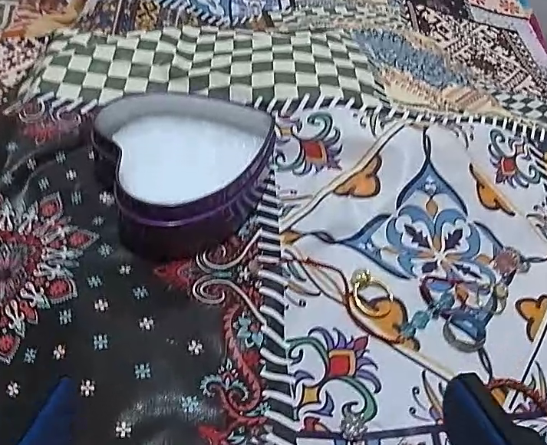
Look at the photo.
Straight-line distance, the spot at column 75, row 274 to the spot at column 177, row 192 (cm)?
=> 6.1 cm
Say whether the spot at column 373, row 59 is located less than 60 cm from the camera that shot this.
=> Yes
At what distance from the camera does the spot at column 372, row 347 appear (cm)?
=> 20.0 cm
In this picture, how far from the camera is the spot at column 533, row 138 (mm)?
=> 315 mm
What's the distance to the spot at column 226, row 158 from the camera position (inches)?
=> 9.3 in
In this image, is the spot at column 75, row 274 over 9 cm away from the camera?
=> Yes
